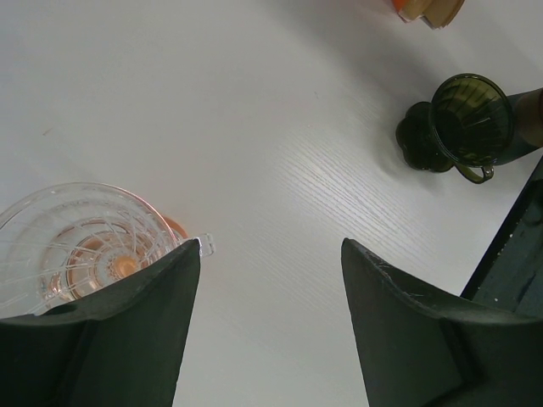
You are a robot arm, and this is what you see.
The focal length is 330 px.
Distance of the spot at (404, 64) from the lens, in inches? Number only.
17.4
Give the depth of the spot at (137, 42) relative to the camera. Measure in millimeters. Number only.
385
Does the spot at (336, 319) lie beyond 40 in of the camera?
Nope
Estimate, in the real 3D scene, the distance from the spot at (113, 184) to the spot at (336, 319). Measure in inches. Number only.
12.1
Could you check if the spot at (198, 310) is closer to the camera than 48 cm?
Yep
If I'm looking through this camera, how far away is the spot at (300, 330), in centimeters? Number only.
39.6
